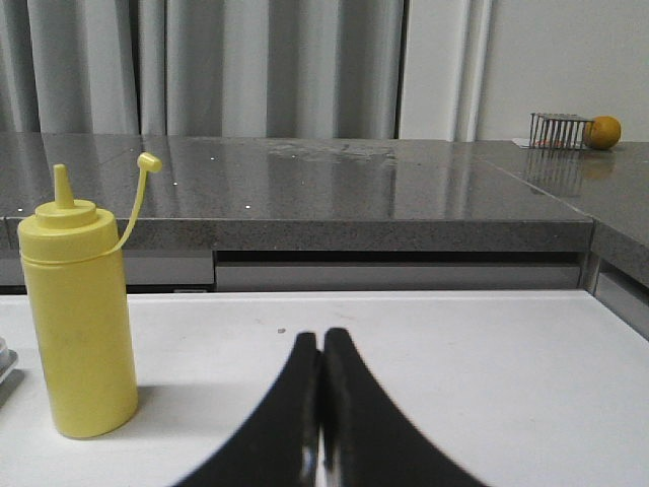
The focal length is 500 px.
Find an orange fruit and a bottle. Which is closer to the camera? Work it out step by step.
Orange fruit: pixel (602, 132), depth ≈ 110.4 cm
Bottle: pixel (71, 249), depth ≈ 32.5 cm
Depths: 32.5 < 110.4
Closer to the camera: bottle
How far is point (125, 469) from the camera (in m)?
0.347
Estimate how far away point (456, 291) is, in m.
0.628
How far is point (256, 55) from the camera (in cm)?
112.0
